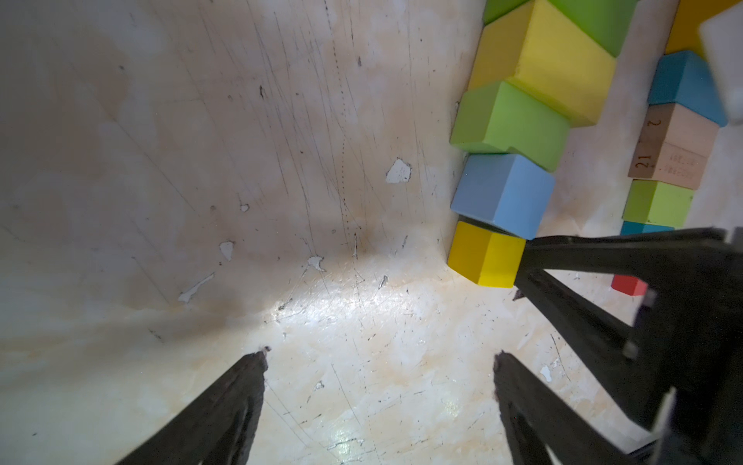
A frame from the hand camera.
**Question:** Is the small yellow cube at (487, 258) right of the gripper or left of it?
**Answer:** For the small yellow cube at (487, 258), it's right.

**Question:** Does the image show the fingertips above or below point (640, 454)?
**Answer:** In the image, the fingertips are above point (640, 454).

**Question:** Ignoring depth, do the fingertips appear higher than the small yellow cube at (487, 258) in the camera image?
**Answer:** No.

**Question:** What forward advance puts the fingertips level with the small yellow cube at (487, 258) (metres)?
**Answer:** Roughly 0.04 m.

